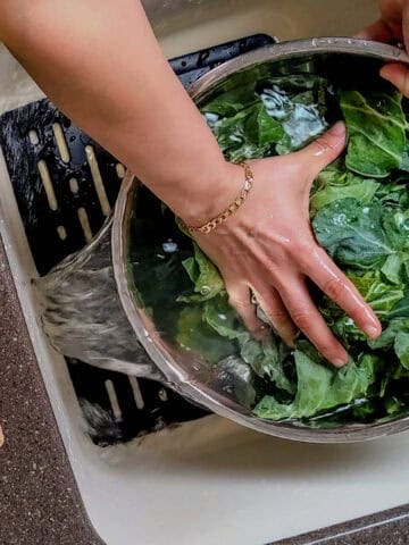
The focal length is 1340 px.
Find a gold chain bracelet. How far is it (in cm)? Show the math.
Pixel: (232, 206)
Opposite edges: (205, 232), (252, 174)
Span in the image = sqrt((252 - 205)^2 + (232 - 174)^2) = 75 px
Physical span: about 5.9 cm
Distance = focal length * physical span / span in the image = 1340 * 5.9 / 75 = 105.4 cm
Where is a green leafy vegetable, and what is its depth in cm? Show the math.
Pixel: (320, 388)
Opposite edges: (255, 412), (376, 365)
Span in the image = sqrt((376 - 255)^2 + (412 - 365)^2) = 130 px
Physical span: about 10.9 cm
Distance = focal length * physical span / span in the image = 1340 * 10.9 / 130 = 112.4 cm
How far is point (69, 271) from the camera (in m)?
1.216
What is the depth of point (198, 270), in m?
1.126
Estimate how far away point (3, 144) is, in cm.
127.9
